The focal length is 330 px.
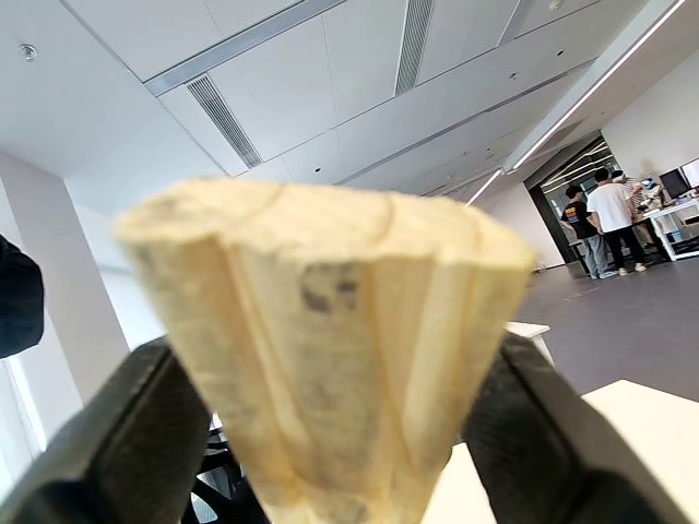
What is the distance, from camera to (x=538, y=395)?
6.0 centimetres

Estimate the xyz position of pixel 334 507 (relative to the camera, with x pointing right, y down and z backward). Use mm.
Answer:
(-2, 49, -76)

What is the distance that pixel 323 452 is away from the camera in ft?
0.219

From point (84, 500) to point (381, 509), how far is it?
59 mm

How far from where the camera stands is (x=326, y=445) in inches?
2.60

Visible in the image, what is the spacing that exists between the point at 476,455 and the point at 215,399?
5.7 centimetres

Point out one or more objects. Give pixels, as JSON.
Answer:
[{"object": "ceiling light strip", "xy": [529, 154]}]

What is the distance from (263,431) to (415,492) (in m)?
0.037

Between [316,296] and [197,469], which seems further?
[197,469]

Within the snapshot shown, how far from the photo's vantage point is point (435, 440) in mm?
67

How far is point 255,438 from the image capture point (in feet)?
0.220

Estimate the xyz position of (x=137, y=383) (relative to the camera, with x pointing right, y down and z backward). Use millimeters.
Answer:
(-38, 17, -61)

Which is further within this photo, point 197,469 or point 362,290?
point 197,469

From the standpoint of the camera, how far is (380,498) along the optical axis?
0.075 meters

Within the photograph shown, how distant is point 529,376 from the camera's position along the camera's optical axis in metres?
0.063

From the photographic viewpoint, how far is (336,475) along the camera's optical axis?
70 millimetres

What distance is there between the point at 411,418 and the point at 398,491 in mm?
22
